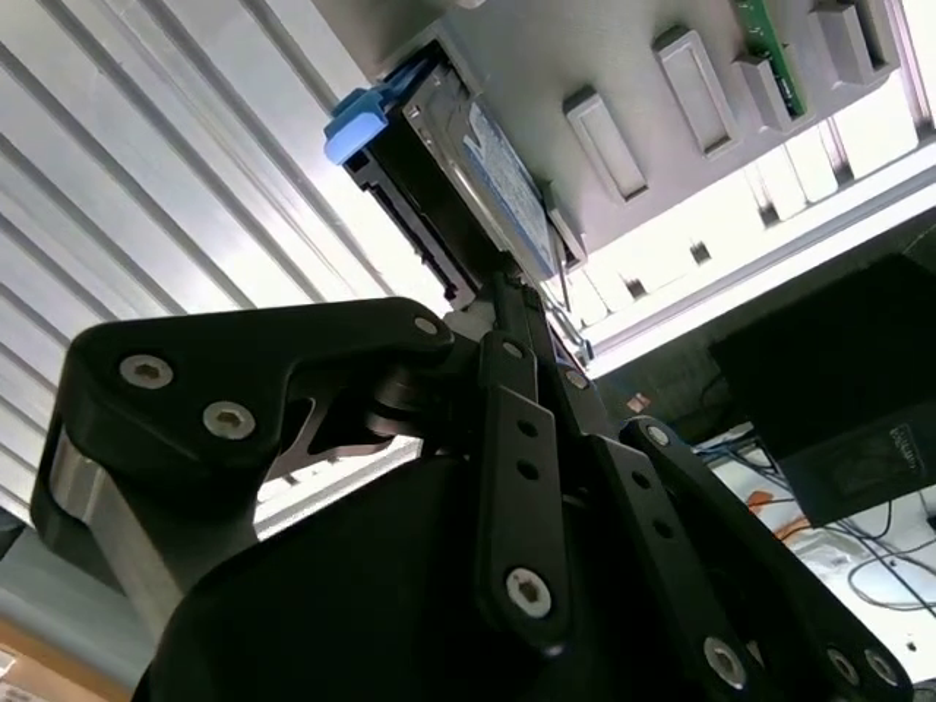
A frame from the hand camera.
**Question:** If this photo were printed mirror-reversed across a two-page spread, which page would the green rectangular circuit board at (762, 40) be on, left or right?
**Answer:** left

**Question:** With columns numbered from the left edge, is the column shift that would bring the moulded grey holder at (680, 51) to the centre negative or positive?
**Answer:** negative

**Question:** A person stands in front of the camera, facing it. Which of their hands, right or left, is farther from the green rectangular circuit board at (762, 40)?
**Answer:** right

